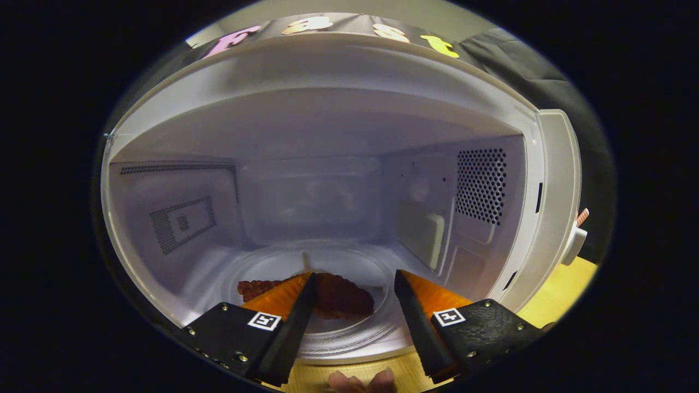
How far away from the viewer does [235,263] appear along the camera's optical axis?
18.8cm

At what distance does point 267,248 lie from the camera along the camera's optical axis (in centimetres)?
24.5

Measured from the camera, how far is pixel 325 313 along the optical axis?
0.384ft

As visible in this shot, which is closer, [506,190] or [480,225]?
[506,190]

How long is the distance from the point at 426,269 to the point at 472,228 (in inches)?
3.60

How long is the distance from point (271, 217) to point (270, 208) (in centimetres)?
1.7

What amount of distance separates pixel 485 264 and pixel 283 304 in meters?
0.14

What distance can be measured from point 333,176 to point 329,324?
22.9cm

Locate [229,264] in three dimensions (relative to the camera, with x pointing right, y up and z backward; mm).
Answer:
(-165, -92, -180)

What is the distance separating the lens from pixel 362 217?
299mm

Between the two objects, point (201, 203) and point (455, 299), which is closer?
point (455, 299)

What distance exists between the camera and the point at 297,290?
0.10 m

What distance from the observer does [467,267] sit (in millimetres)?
122

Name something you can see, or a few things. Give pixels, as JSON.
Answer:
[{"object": "open microwave", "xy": [327, 109]}, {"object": "turntable", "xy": [349, 332]}, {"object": "food", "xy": [341, 297]}]

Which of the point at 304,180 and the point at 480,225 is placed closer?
the point at 480,225

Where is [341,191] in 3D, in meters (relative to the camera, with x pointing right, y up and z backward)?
(-0.021, 0.023, -0.283)

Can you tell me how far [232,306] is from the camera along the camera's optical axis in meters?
0.06

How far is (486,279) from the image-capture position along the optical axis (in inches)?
3.87
